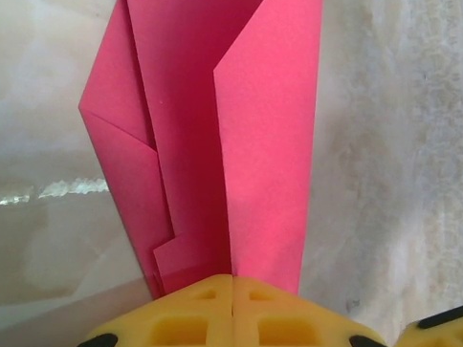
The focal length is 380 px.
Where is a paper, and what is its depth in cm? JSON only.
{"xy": [218, 74], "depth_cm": 8.3}
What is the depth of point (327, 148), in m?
0.166
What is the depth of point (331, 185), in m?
0.166
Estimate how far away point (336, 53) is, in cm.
17.9
